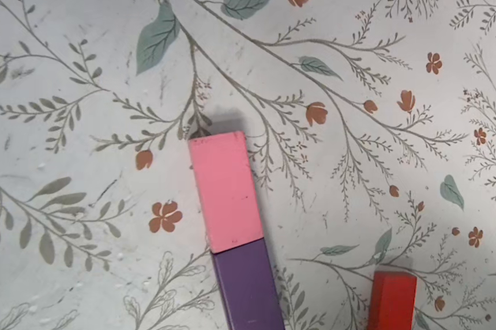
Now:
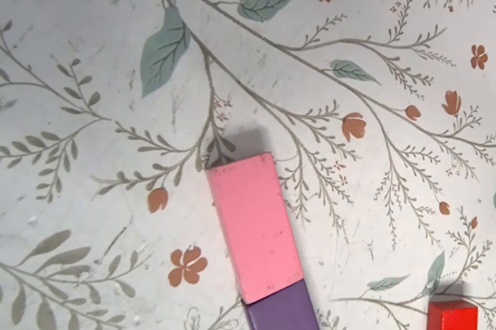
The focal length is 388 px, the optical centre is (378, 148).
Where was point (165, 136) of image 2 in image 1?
[153, 108]
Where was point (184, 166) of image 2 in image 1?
[168, 134]
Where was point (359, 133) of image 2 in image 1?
[321, 120]
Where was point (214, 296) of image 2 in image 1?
[186, 244]
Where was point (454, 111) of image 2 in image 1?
[408, 108]
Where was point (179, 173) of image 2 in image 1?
[163, 139]
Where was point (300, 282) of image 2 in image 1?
[261, 240]
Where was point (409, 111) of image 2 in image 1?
[367, 105]
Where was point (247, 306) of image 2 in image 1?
[213, 255]
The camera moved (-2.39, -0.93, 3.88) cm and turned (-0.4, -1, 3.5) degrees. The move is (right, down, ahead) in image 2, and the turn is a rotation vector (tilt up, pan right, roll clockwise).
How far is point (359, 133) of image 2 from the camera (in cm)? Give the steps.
Same point in image 1: (321, 120)
Lens distortion: small
Without the rotation = (321, 120) rotated by (0.4, 1, -3.5) degrees = (326, 121)
Disparity in x = 326 − 359 = -33 px
Pixels from centre = 326 − 378 = -52 px
Depth = (focal length × move right − pixels from centre × move ahead) ÷ disparity = (388 × (-2.39) − (-52) × 3.88) ÷ (-33) = (-927.32 − (-201.76)) ÷ (-33) = -725.56 ÷ (-33) = 22.0 cm
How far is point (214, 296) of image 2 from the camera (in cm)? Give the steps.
Same point in image 1: (186, 244)
Lens distortion: small, but non-square pixels can throw off triangulation
Depth by eye ≈ 18.0 cm
